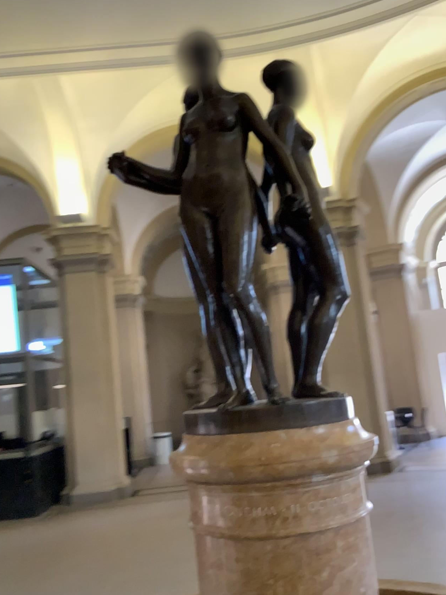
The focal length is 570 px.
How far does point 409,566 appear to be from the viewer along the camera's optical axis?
2338 mm

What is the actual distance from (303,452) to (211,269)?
49cm

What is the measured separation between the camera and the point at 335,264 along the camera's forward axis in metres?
1.52

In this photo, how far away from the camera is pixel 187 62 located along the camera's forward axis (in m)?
1.49

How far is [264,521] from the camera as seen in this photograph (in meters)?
1.27

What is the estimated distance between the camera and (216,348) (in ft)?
5.02

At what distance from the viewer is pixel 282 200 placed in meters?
1.54

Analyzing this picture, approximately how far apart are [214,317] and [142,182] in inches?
16.3

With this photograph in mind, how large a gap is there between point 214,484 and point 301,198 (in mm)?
763

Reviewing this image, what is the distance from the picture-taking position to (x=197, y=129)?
57.9 inches

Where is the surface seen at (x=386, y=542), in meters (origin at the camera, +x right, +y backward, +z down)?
(0.80, -2.76, 1.20)

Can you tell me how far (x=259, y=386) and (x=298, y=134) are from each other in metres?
0.69

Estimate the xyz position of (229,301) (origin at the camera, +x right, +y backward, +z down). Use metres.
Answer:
(0.02, -1.38, 0.01)

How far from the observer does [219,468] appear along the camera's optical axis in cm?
129

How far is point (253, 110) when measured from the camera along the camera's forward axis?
1.48 meters

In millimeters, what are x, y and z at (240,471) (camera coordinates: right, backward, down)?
(39, -1265, 387)

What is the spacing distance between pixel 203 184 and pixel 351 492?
828 mm

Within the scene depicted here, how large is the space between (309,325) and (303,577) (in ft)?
2.00
